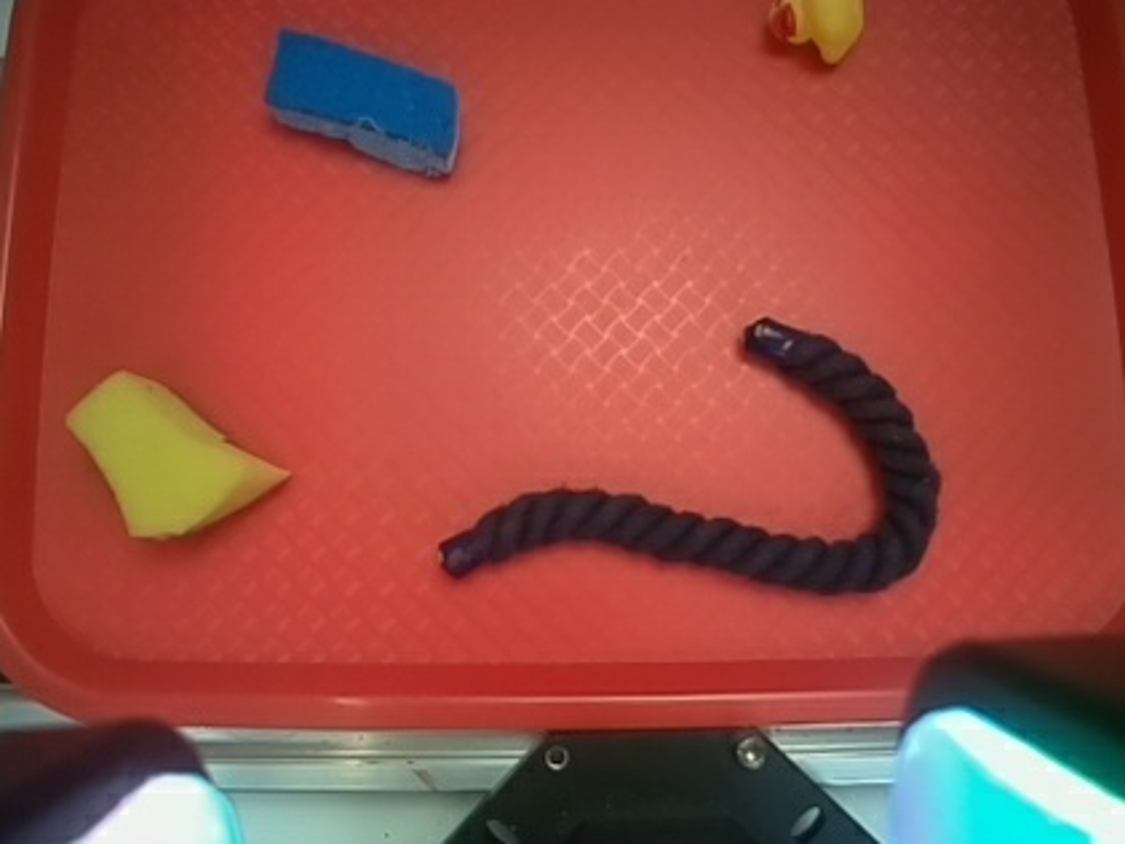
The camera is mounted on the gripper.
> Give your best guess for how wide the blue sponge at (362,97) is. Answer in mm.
30mm
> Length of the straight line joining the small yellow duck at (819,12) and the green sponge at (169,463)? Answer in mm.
256mm
